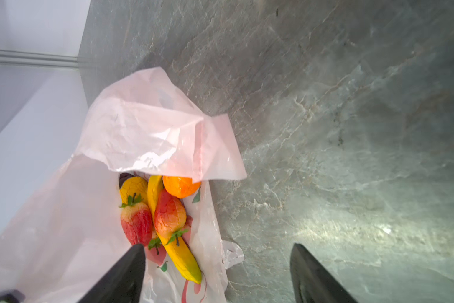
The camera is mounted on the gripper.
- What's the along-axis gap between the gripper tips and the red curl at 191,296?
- 124 millimeters
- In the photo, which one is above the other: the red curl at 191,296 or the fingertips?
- the fingertips
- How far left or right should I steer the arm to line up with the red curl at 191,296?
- 41 millimeters left
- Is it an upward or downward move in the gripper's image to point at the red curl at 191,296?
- down
